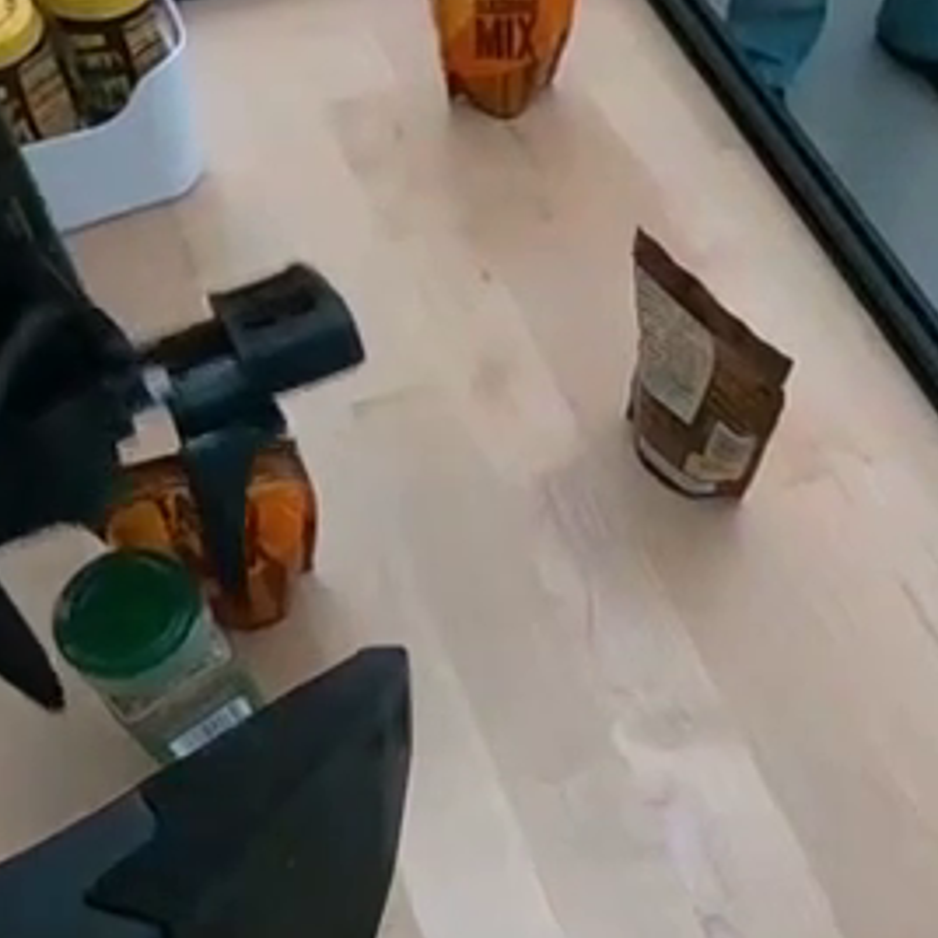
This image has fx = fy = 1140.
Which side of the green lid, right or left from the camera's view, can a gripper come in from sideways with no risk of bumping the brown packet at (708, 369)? left
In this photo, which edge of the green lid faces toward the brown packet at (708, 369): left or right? right
